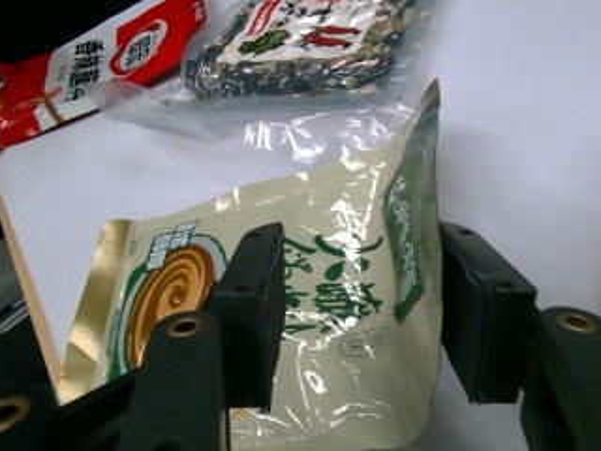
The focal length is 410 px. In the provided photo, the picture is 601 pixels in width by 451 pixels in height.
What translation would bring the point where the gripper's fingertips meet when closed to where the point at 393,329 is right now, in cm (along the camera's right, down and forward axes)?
(1.7, 2.7, 2.5)

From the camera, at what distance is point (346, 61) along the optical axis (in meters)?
0.230

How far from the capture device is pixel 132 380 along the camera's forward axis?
0.067 metres

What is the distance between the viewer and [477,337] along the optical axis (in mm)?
73

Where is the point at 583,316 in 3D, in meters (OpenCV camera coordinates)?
(0.048, 0.016, 0.067)

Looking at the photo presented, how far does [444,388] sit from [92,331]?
137mm

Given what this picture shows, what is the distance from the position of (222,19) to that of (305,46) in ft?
0.388

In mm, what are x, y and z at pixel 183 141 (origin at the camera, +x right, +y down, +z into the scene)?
(-73, -53, 261)

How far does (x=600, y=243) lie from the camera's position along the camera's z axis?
0.131 meters

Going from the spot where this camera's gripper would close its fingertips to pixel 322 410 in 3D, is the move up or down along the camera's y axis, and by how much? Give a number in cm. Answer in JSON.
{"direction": "down", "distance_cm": 5.1}

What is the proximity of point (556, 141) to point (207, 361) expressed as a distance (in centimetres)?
16.6

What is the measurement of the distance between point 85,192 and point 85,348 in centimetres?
13.0

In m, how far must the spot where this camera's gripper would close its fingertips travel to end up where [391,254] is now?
0.045

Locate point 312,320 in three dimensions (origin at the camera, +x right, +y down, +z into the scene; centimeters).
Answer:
(0.5, 3.5, 15.1)

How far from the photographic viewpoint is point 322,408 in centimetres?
13.1

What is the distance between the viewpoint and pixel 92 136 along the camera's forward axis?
0.306m

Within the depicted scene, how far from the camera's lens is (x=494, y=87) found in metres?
0.197

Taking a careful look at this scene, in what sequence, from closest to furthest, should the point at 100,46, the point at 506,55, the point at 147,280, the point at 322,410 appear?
the point at 322,410 → the point at 147,280 → the point at 506,55 → the point at 100,46

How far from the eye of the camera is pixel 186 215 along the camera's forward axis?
7.77 inches

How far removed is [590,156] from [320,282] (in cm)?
11.7

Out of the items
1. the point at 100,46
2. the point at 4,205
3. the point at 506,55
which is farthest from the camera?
the point at 100,46

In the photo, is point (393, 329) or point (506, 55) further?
point (506, 55)

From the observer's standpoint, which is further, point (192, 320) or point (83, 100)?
point (83, 100)

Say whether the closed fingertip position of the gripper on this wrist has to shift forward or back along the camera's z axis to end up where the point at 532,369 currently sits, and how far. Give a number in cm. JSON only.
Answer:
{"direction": "back", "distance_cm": 4.5}

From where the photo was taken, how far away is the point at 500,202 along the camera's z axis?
15.5 cm

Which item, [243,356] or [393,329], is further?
[393,329]

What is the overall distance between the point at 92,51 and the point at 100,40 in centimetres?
2.2
